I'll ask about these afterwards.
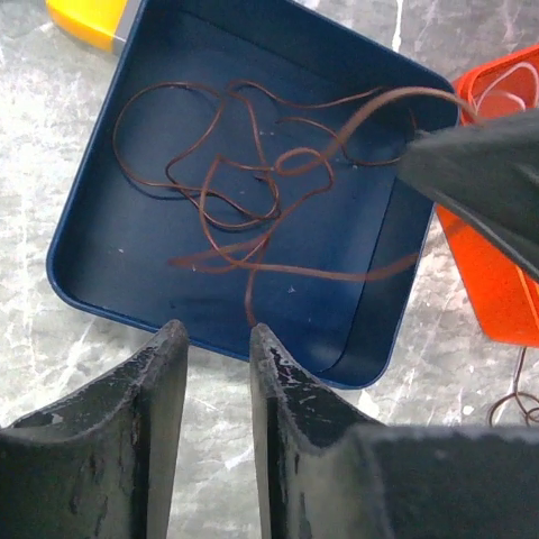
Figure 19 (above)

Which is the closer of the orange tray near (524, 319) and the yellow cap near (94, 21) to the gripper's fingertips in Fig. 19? The yellow cap.
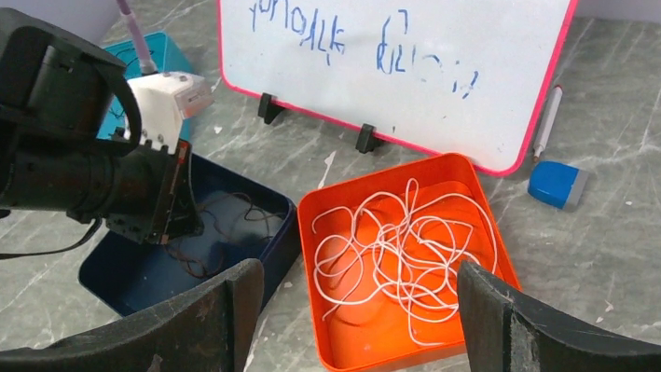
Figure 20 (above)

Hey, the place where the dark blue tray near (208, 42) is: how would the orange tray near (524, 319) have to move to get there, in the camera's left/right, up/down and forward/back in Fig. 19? Left 19.7 cm, up 17.0 cm, back 0.6 cm.
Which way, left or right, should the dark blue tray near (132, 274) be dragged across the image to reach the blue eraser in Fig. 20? Right.
